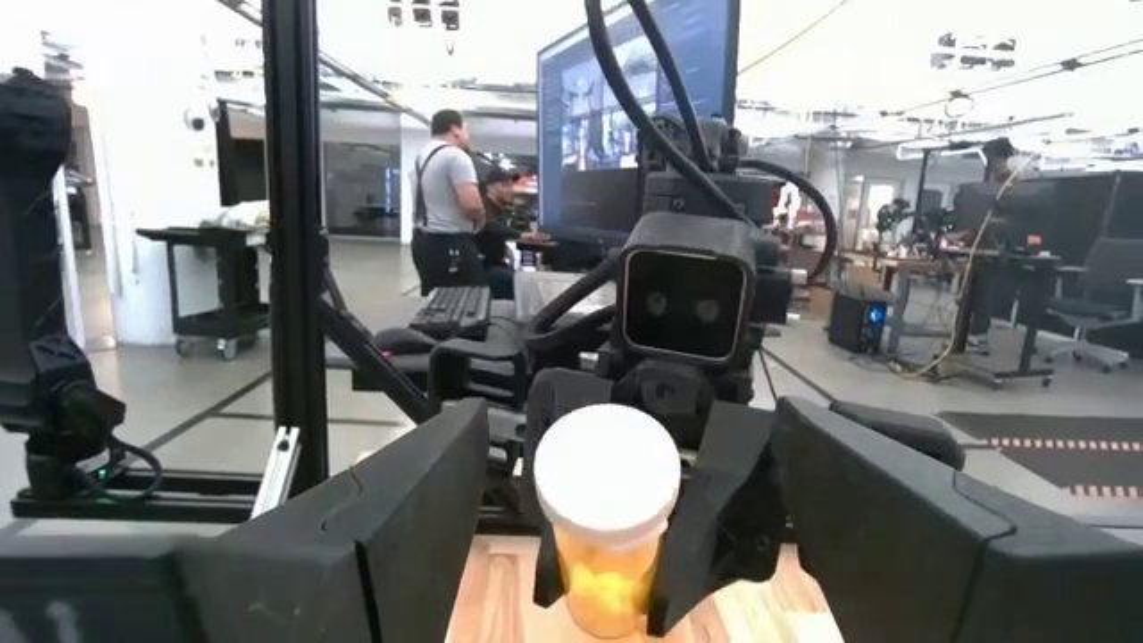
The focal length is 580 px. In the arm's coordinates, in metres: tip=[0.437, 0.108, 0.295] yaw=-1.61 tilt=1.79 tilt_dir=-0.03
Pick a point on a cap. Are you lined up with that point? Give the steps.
Cap: pixel (608, 468)
Going straight down, the gripper lands at: (635, 428)
Gap right in the image ≈ -0.005 m
Gap up in the image ≈ -0.006 m
Image right, in the arm's axes = (cos(yaw), sin(yaw)) = (cos(-1.61), sin(-1.61)) = (-0.039, -0.999)
Image up, in the arm's axes = (-sin(yaw), cos(yaw)) = (0.999, -0.039)
Move = gap right × image right + gap up × image up = -0.005 × (-0.039, -0.999) + (-0.006) × (0.999, -0.039) = (-0.006, 0.005) m
New position = tip + move = (0.437, 0.108) + (-0.006, 0.005) = (0.431, 0.113) m
Distance to move = √((-0.006)² + 0.005²) = 0.008 m
Lined up (within 0.02 m)? 0.008 < 0.02, so yes
